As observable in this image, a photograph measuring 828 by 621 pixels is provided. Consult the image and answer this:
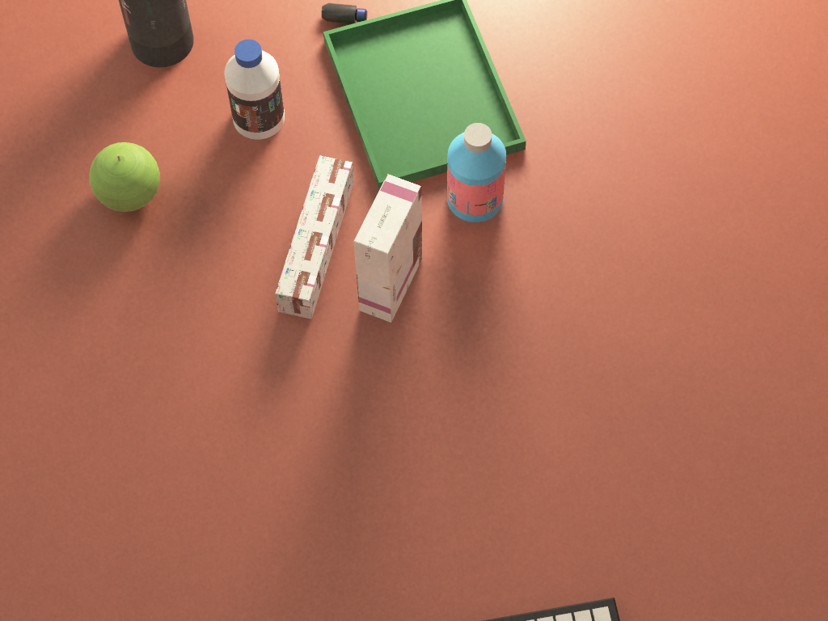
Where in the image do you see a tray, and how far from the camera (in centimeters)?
(420, 87), 202.4 centimeters

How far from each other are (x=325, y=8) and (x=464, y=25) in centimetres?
16.9

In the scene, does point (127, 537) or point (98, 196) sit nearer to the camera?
point (127, 537)

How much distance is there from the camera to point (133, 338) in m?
1.882

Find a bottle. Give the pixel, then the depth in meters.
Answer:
(475, 174), 1.859 meters

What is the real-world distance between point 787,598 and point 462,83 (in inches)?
27.88

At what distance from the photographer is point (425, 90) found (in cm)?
202.2

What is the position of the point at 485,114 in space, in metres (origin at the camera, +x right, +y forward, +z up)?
(0.084, 2.006, 0.230)

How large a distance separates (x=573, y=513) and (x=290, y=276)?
0.399 meters

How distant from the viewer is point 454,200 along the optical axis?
75.70 inches

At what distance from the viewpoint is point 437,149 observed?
1.985m

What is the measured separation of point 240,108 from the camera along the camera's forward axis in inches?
76.61

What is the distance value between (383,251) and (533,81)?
1.292 feet

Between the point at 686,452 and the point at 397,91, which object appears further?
the point at 397,91

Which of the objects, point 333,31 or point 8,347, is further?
point 333,31

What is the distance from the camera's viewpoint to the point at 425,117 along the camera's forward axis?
6.578ft

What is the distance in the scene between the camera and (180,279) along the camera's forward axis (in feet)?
6.281

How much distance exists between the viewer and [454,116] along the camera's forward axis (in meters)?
2.005

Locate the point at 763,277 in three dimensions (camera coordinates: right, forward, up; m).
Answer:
(0.390, 1.909, 0.037)
